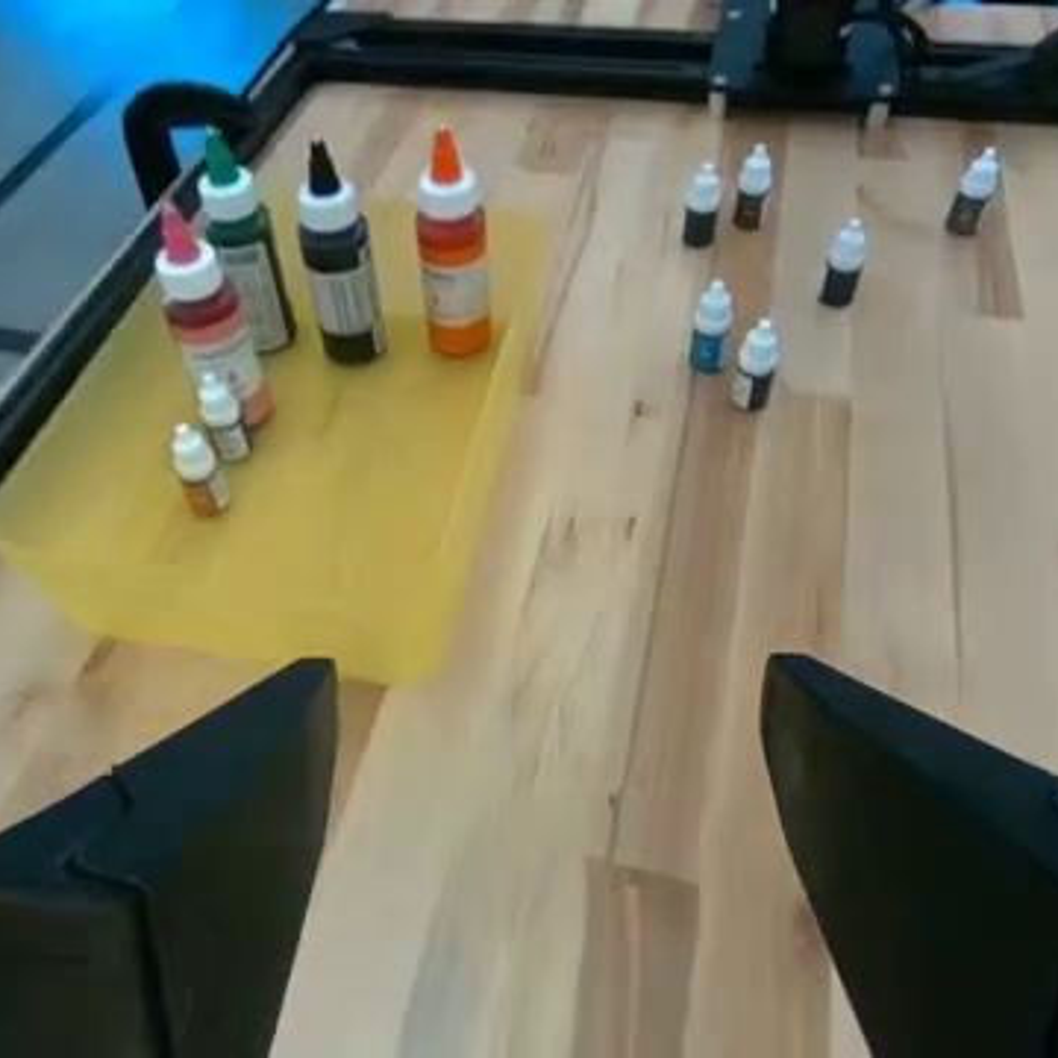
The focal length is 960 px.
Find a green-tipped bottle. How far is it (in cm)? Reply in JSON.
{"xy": [239, 233], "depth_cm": 47.0}
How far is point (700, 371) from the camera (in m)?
0.497
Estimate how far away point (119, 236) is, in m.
2.217
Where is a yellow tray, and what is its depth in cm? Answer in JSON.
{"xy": [324, 571], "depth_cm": 42.8}
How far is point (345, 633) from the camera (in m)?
0.353
